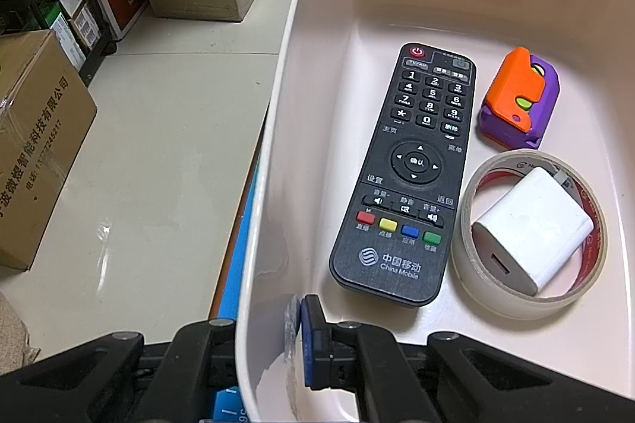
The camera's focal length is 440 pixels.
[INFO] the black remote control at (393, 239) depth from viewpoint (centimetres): 18.8
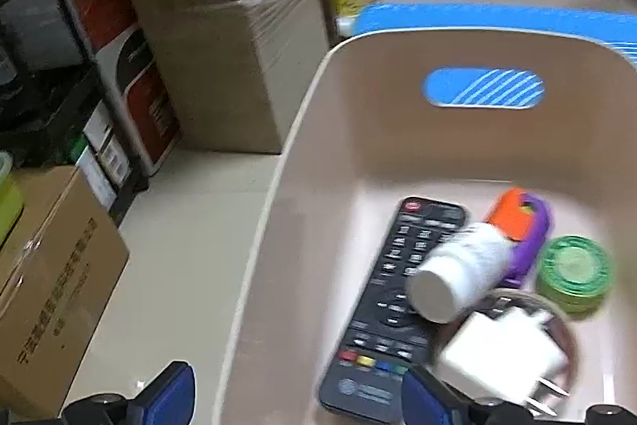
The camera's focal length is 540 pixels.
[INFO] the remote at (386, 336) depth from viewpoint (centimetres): 29.3
